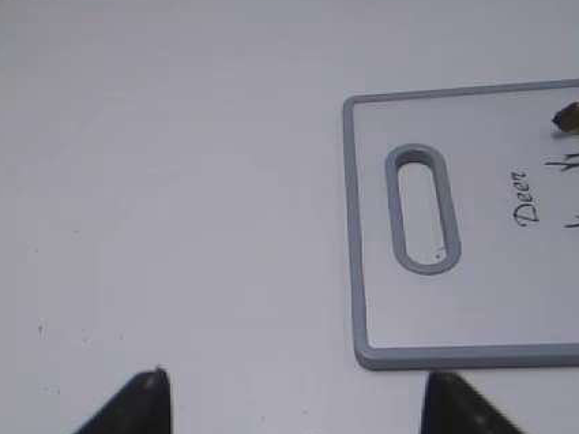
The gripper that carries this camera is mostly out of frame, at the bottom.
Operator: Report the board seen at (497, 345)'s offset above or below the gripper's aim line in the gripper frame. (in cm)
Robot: The gripper should go 10.6 cm down.
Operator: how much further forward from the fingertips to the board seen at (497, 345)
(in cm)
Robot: 21.9 cm forward.
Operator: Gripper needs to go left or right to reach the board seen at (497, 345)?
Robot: It's right for the board seen at (497, 345).
